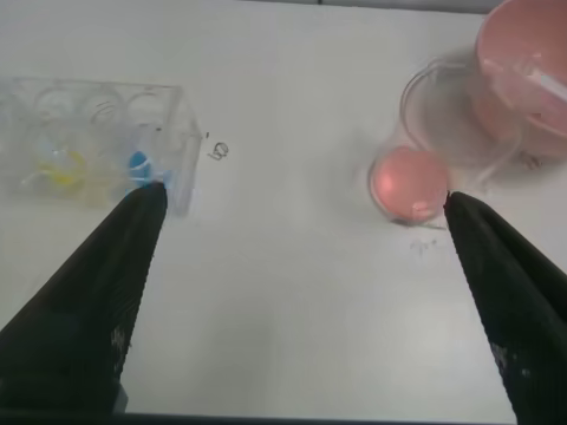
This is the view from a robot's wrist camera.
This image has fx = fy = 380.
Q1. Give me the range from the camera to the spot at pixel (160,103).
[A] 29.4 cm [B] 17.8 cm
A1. [A]

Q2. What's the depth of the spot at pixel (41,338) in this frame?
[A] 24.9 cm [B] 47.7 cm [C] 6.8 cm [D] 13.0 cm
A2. [C]

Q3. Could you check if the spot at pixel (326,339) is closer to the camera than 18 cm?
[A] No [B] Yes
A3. [A]

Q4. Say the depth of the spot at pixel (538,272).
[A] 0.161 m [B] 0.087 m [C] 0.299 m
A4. [B]

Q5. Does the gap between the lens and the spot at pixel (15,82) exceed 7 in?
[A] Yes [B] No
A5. [A]

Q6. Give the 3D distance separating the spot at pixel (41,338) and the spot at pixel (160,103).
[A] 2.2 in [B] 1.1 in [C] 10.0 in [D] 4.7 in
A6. [C]

